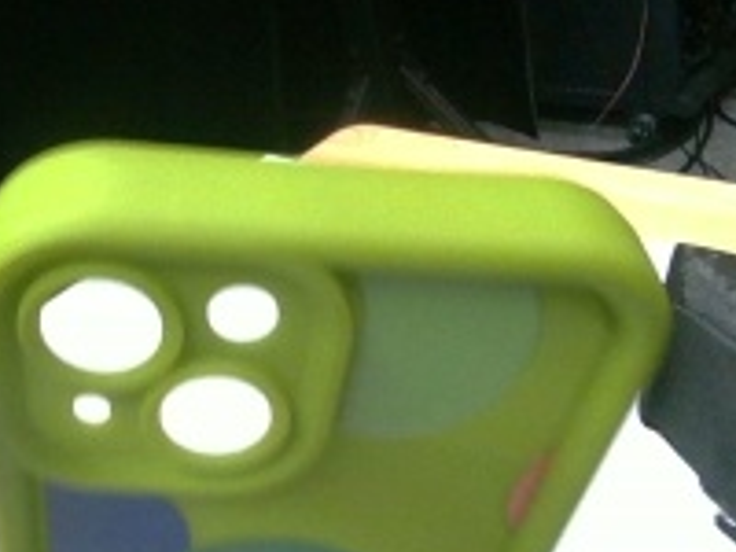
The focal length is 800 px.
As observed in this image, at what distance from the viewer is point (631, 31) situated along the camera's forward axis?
4.967 feet

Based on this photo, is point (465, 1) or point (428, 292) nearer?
point (428, 292)

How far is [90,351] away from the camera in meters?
0.084

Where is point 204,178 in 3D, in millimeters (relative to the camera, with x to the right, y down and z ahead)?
(-17, -10, 80)

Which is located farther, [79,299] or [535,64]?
[535,64]

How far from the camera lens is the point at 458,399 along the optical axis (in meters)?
0.096

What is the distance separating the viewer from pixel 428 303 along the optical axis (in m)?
0.086

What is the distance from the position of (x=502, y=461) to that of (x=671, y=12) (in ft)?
5.093

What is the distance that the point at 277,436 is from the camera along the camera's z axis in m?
0.093

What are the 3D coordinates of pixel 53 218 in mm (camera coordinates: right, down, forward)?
(-31, -6, 76)

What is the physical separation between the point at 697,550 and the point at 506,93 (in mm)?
1346

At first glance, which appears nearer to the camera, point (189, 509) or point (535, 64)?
point (189, 509)

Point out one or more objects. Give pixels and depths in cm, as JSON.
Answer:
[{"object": "case", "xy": [307, 421], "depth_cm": 9.3}]

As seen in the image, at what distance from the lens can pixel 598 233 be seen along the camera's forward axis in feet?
0.283

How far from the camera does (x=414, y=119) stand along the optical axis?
5.445 ft

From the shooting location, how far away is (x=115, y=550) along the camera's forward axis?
107 mm

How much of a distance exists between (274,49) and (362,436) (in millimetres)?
1432
